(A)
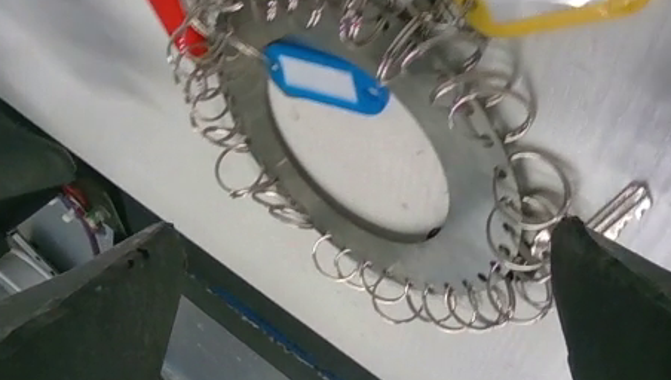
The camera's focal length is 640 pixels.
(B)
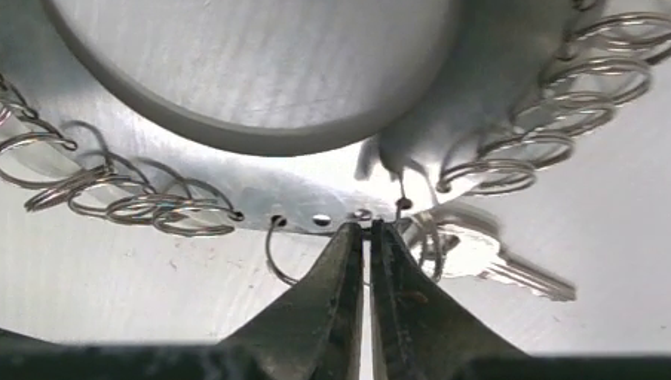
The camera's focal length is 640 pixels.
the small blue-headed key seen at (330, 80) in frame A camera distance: 21 cm
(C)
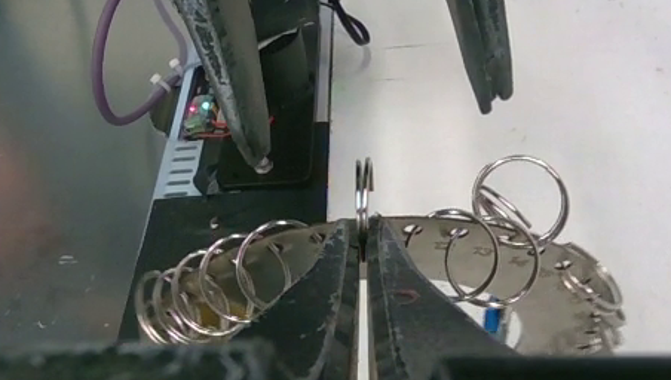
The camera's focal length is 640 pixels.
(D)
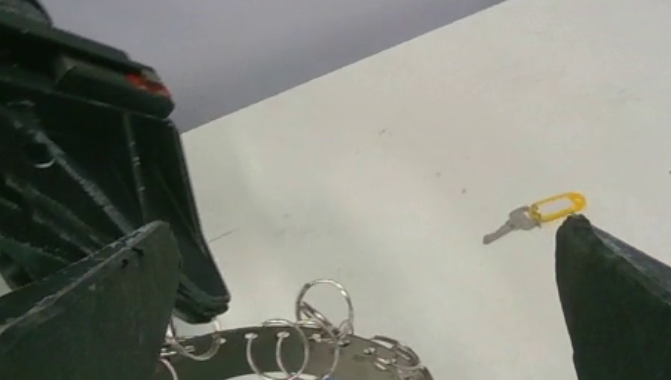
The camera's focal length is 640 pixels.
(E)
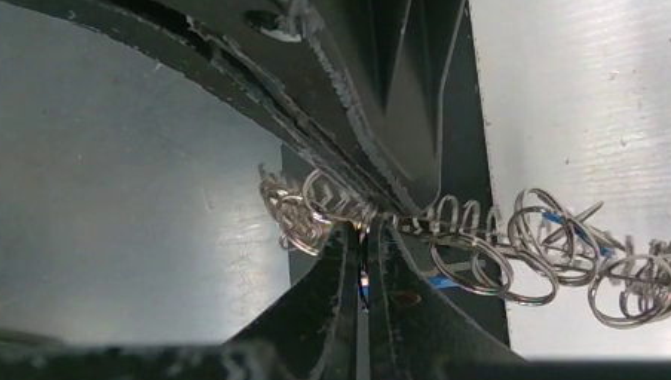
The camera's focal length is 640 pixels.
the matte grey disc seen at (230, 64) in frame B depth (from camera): 14 cm
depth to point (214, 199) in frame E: 42 cm
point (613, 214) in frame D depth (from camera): 50 cm
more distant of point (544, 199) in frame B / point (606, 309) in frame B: point (606, 309) in frame B
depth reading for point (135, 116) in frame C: 52 cm
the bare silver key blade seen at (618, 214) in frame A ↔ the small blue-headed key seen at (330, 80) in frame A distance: 10 cm
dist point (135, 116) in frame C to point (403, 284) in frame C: 46 cm
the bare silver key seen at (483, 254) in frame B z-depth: 18 cm
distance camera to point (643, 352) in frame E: 31 cm
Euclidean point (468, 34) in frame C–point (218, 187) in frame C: 35 cm
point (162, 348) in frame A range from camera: 14 cm
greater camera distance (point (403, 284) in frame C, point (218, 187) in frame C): point (218, 187) in frame C
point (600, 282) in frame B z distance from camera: 18 cm
